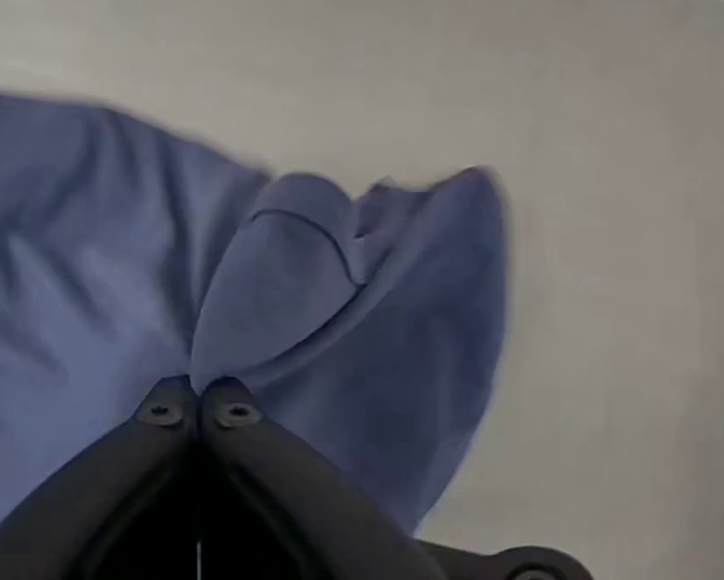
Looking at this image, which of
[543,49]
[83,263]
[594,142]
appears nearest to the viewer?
[83,263]

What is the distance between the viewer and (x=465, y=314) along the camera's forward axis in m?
0.26

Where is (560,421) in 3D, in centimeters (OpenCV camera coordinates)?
(11.2, 7.5, 26.4)

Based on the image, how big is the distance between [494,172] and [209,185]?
0.18 m

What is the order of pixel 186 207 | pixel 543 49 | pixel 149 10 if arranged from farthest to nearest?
1. pixel 543 49
2. pixel 149 10
3. pixel 186 207

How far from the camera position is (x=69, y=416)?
0.19 meters

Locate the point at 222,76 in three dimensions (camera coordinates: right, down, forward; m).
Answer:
(-0.089, -0.141, 0.297)

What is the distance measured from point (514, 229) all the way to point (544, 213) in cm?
3.0

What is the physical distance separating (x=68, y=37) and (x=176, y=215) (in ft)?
0.62

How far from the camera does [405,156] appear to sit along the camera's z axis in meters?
0.30

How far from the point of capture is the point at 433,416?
233 mm

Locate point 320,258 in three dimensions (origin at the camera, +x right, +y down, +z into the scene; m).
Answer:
(-0.019, -0.014, 0.230)

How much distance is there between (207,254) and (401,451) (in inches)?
5.11

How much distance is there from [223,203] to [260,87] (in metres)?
0.10

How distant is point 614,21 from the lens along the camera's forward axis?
482mm

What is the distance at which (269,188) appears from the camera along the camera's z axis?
0.840ft

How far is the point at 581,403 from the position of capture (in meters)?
0.27

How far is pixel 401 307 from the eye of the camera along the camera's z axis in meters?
0.24

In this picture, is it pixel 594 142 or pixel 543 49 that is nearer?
pixel 594 142

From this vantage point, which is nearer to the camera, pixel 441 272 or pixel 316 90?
pixel 441 272

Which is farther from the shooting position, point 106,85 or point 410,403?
point 106,85

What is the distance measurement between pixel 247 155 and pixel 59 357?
15.6 cm

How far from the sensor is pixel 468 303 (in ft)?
0.84
